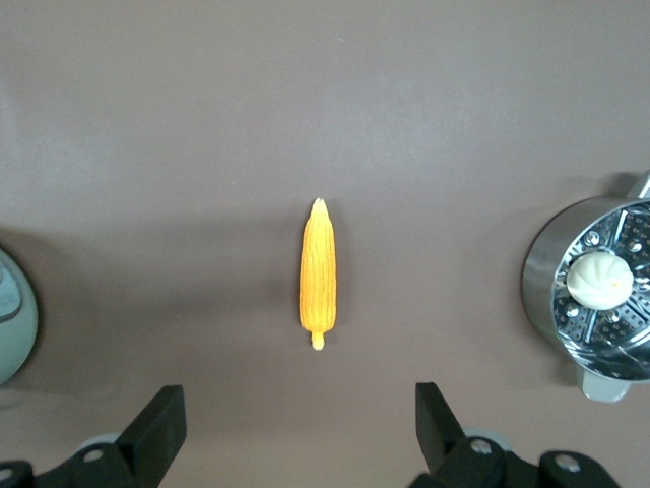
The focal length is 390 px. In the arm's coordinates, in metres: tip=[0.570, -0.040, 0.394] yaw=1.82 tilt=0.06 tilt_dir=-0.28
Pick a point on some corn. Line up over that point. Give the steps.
Corn: pixel (319, 253)
Going straight down, the gripper lands at: (324, 246)
Gap right in the image: about -0.007 m
Gap up in the image: about -0.011 m
Image right, in the arm's axes = (cos(yaw), sin(yaw)) = (cos(1.82), sin(1.82)) = (-0.247, 0.969)
Image up, in the arm's axes = (-sin(yaw), cos(yaw)) = (-0.969, -0.247)
Move = gap right * image right + gap up * image up = -0.007 * (-0.247, 0.969) + (-0.011) * (-0.969, -0.247) = (0.012, -0.004) m
Target = tip + move = (0.570, -0.040) + (0.012, -0.004) = (0.582, -0.044) m
Distance to move = sqrt(0.012^2 + (-0.004)^2) = 0.013 m
Lined up before moving (within 0.02 m)? 0.013 < 0.02, so yes
